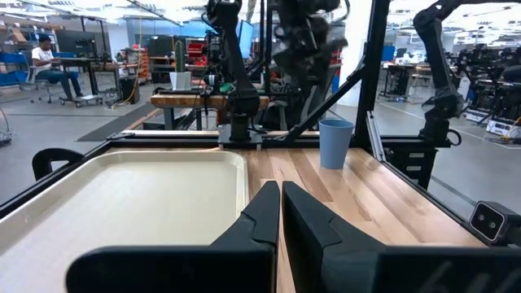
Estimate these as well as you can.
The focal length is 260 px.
[request] how far to strafe and how far to raise or lower to aim at the tray at (142,198)
Report lengths in m. No need to be exact. Use a full sentence.
[reply] To point right at the tray at (142,198), I need to shift 0.23 m left and 0.20 m down.
[request] How deep is the tray at (142,198) relative to the fingertips, in the gripper's pointing direction (m)? No need to be exact. Use a full sentence.
[reply] Along where the gripper points, the separation between its tips and the tray at (142,198) is 0.33 m.
